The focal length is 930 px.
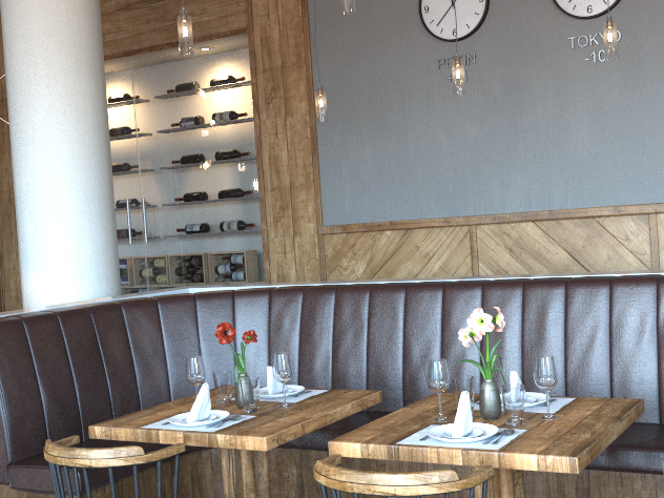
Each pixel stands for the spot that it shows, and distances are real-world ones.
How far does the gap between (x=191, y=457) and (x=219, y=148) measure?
400 centimetres

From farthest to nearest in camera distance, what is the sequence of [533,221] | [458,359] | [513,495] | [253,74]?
1. [253,74]
2. [533,221]
3. [458,359]
4. [513,495]

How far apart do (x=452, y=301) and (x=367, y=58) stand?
3219mm

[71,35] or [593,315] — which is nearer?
[593,315]

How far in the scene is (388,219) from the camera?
733cm

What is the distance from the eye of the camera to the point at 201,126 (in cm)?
828

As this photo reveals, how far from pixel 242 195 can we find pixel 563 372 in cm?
433

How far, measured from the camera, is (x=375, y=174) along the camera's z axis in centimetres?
736

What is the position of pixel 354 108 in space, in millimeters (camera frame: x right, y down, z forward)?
(183, -1121, 7426)

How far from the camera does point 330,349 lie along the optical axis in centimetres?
500

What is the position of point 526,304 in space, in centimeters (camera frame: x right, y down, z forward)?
(94, 27, 446)

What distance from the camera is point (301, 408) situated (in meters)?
3.72

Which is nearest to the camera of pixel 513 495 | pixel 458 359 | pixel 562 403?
pixel 513 495

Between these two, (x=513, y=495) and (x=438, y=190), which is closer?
(x=513, y=495)

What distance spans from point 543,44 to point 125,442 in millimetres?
4039

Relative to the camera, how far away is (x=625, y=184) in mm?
6349

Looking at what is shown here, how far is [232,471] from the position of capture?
3802mm

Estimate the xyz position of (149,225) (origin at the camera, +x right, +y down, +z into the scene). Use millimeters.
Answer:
(-1676, -219, 8657)

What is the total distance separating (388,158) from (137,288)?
2914 millimetres

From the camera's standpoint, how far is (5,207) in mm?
9594

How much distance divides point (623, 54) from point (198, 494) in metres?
4.03

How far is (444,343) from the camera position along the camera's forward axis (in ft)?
15.3

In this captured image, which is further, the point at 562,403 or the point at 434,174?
the point at 434,174
